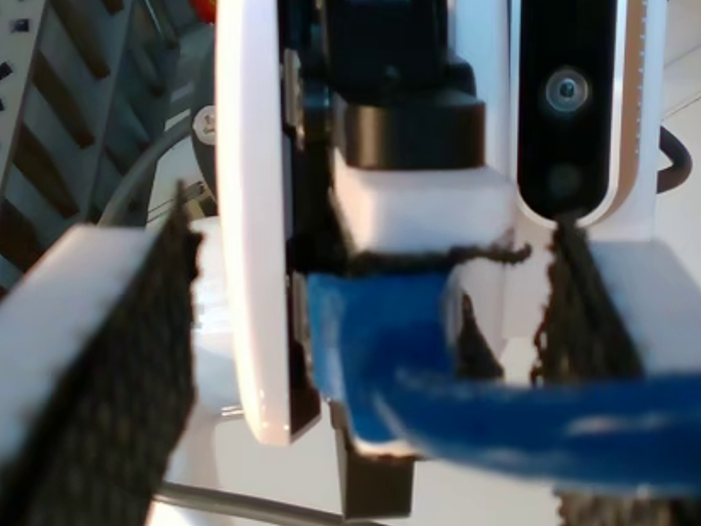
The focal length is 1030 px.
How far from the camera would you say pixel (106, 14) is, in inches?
165 inches or so.

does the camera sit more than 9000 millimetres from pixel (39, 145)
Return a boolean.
False

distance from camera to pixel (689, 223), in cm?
Roughly 176 centimetres from the viewpoint.

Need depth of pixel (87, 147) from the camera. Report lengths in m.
About 4.24 metres from the camera.

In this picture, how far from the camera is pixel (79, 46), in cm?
The depth is 401 centimetres.

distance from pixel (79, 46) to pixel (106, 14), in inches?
It's about 10 inches.

